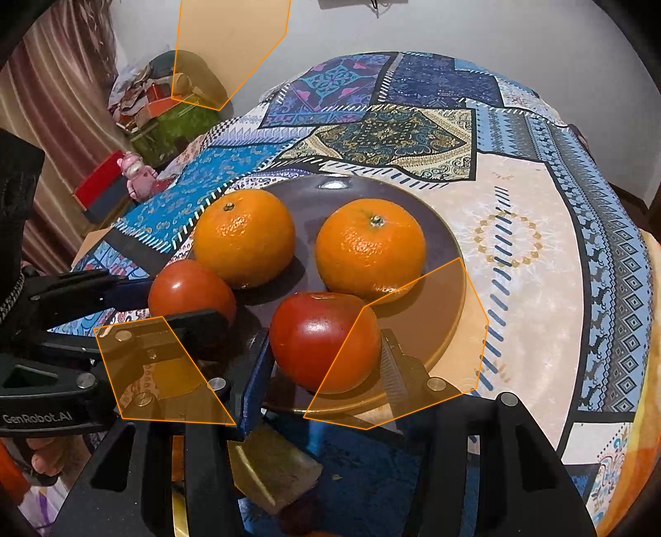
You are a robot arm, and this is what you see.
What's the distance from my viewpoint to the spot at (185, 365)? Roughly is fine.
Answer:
0.12 metres
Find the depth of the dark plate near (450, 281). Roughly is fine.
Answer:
0.14 metres
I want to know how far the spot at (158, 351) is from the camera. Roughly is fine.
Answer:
0.08 metres
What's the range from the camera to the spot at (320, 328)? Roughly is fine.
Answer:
0.09 metres
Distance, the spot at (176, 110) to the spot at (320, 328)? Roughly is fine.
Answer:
1.58 metres
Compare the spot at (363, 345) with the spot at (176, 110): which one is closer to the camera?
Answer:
the spot at (363, 345)
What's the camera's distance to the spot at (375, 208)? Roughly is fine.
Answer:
0.14 metres
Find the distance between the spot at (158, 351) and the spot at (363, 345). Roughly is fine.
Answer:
0.08 metres
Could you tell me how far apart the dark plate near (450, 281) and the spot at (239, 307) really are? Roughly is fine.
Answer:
0.13 metres
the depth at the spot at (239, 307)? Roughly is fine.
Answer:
0.16 metres
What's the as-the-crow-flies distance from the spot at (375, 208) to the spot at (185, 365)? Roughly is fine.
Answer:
0.14 metres
